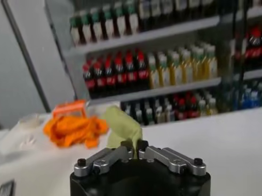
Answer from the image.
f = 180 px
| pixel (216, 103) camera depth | 122 centimetres. |
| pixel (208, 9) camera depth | 103 centimetres. |
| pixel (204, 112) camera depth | 121 centimetres. |
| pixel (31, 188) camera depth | 51 centimetres. |
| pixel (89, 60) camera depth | 122 centimetres. |
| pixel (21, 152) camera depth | 69 centimetres. |
